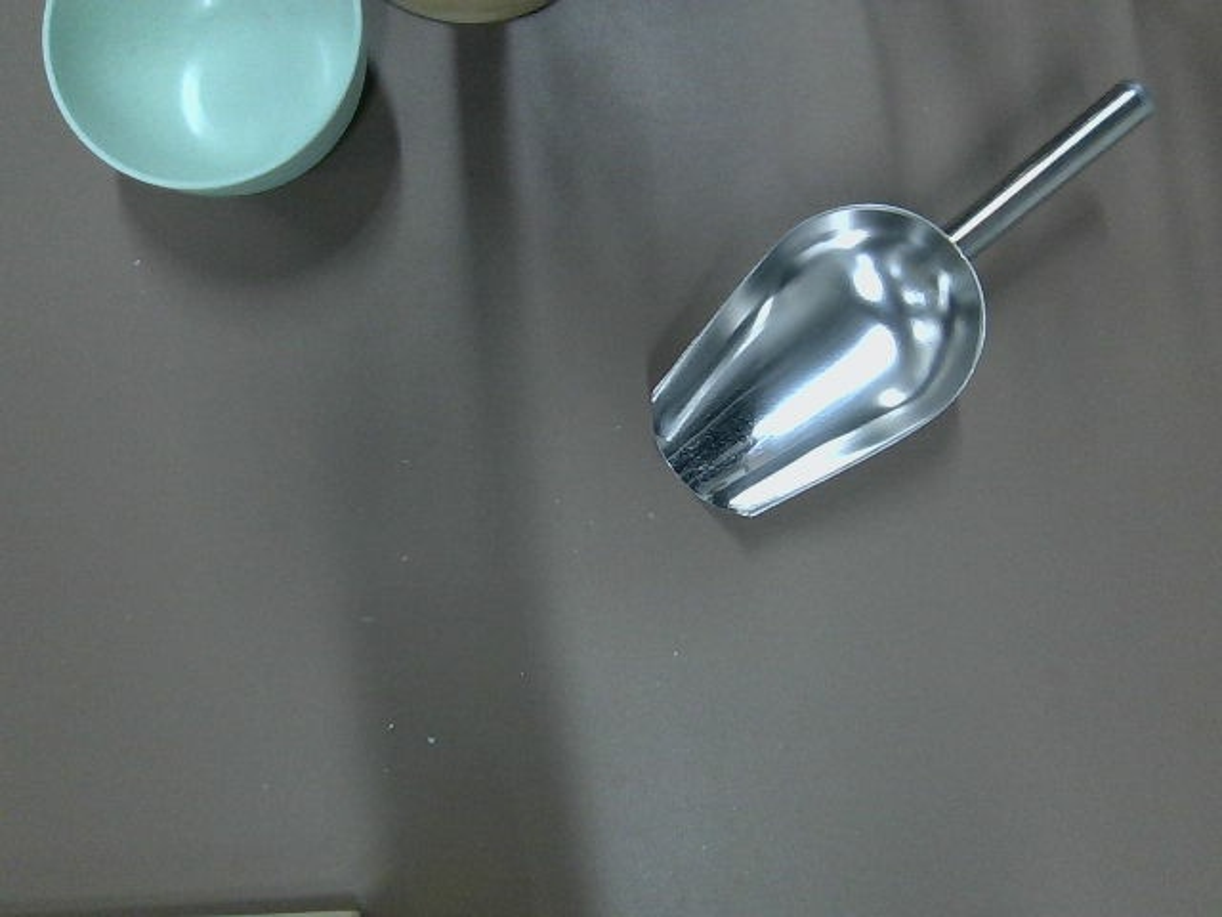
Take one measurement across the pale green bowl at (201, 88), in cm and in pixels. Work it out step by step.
Actual size ≈ 12.4 cm
Edge pixels: (54, 98), (359, 98)
Size in pixels = 359 - 54 = 305 px
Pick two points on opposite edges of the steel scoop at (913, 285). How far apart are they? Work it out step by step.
Actual size ≈ 8.3 cm
Edge pixels: (833, 210), (982, 349)
Size in pixels = sqrt((982 - 833)^2 + (349 - 210)^2) = 204 px
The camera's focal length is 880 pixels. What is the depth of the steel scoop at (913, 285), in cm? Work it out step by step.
Depth = focal length * actual size / size in pixels = 880 * 8.3 / 204 = 35.8 cm
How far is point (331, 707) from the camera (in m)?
0.403
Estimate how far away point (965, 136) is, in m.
0.404
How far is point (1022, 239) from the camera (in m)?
0.400
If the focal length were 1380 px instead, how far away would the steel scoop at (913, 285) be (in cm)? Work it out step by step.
Depth = focal length * actual size / size in pixels = 1380 * 8.3 / 204 = 56.1 cm
